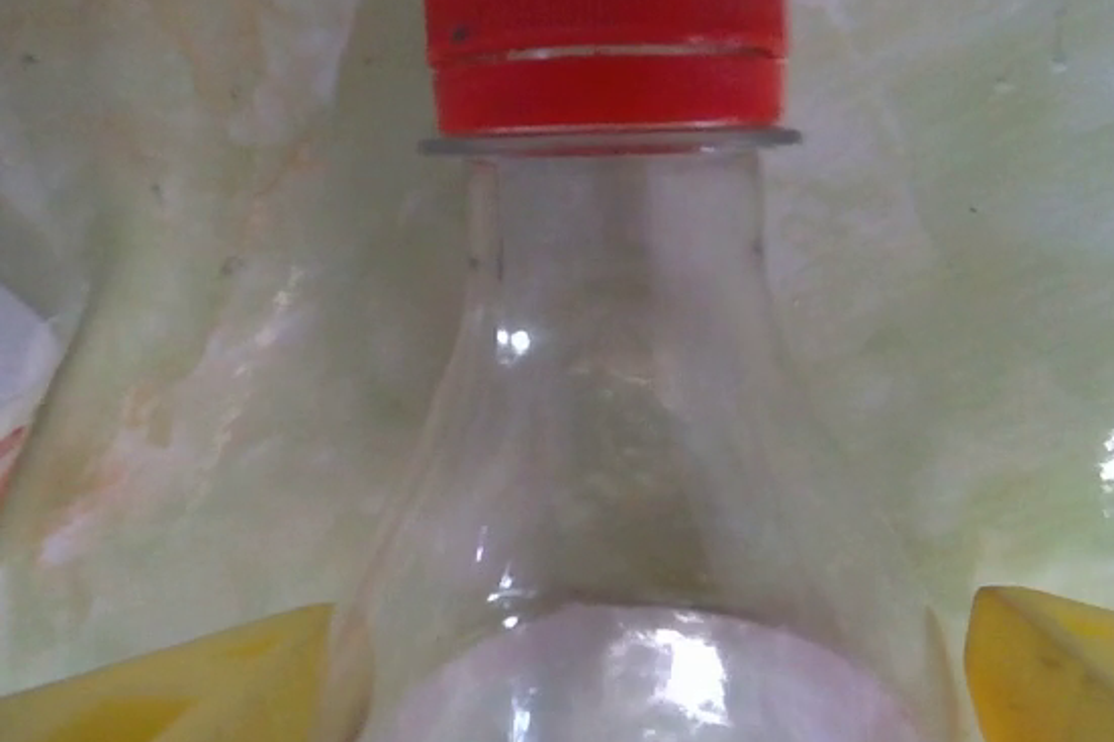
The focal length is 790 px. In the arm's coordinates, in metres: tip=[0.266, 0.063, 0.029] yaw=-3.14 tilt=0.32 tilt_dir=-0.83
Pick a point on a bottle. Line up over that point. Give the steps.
Bottle: pixel (609, 508)
Spot straight below the gripper: (668, 629)
Error right in the picture ≈ -0.009 m
Error up in the picture ≈ 0.012 m
Picture right, in the arm's axes = (cos(yaw), sin(yaw)) = (cos(-3.14), sin(-3.14)) = (-1.000, -0.002)
Picture up, in the arm's axes = (-sin(yaw), cos(yaw)) = (0.002, -1.000)
Move = error right * picture right + error up * picture up = -0.009 * (-1.000, -0.002) + 0.012 * (0.002, -1.000) = (0.009, -0.012) m
Goal = tip + move = (0.266, 0.063) + (0.009, -0.012) = (0.275, 0.051) m
Distance to move = sqrt(0.009^2 + (-0.012)^2) = 0.015 m
Lined up before the move (within 0.02 m)? 0.015 < 0.02, so yes
